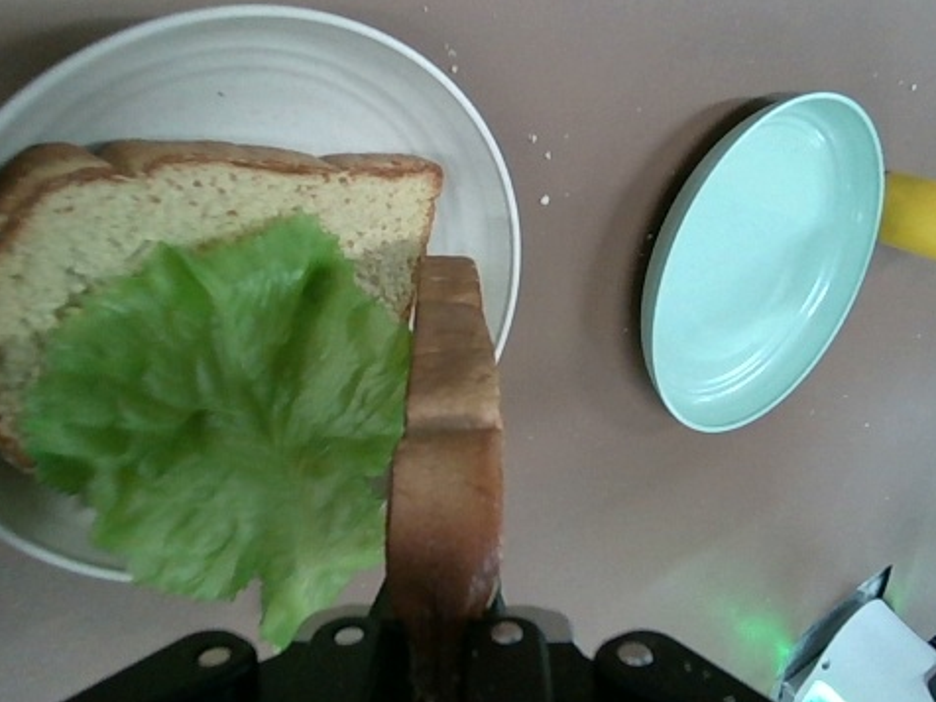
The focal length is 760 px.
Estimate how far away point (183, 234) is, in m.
0.232
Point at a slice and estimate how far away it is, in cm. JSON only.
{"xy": [75, 219], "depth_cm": 21.2}
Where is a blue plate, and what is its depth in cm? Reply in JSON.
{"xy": [760, 258], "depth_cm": 45.3}
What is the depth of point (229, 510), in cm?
22.7
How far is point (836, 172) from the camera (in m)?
0.457
